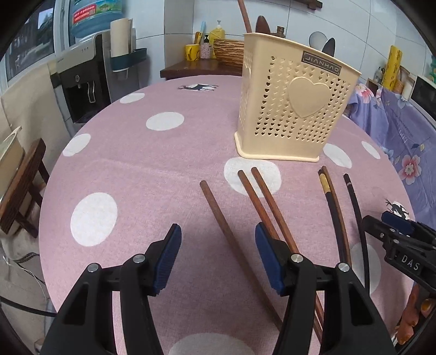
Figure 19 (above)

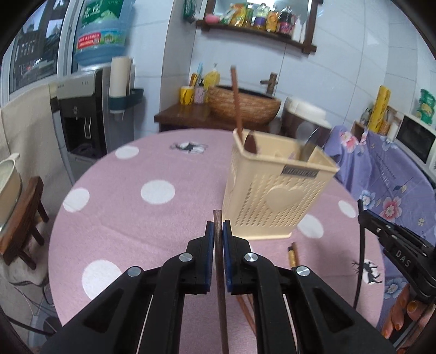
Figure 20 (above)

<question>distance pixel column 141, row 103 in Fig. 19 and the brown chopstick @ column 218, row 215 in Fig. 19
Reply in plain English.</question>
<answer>The 3D distance between pixel column 141, row 103 in Fig. 19 and the brown chopstick @ column 218, row 215 in Fig. 19 comes to 0.330 m.</answer>
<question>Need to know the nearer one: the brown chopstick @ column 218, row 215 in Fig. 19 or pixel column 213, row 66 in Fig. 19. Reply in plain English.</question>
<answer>Weighing the brown chopstick @ column 218, row 215 in Fig. 19 against pixel column 213, row 66 in Fig. 19 for camera distance, the nearer is the brown chopstick @ column 218, row 215 in Fig. 19.</answer>
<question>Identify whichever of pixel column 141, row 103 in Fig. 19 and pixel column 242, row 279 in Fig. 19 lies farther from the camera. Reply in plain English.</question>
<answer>Between pixel column 141, row 103 in Fig. 19 and pixel column 242, row 279 in Fig. 19, the object deeper in the scene is pixel column 141, row 103 in Fig. 19.</answer>
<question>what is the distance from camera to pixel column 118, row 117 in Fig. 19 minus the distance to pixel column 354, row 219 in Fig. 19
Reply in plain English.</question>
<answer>Measured from the camera, pixel column 118, row 117 in Fig. 19 sits behind pixel column 354, row 219 in Fig. 19 by 0.125 m.</answer>
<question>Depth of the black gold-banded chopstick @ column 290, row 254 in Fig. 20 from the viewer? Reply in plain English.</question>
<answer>The depth of the black gold-banded chopstick @ column 290, row 254 in Fig. 20 is 0.241 m.</answer>
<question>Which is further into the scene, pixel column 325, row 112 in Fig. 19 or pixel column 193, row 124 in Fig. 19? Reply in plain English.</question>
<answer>Of the pair pixel column 325, row 112 in Fig. 19 and pixel column 193, row 124 in Fig. 19, the one farther out is pixel column 193, row 124 in Fig. 19.</answer>
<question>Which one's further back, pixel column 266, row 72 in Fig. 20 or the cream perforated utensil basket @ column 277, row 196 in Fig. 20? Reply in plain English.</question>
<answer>Looking at pixel column 266, row 72 in Fig. 20 and the cream perforated utensil basket @ column 277, row 196 in Fig. 20, the one further back is pixel column 266, row 72 in Fig. 20.</answer>
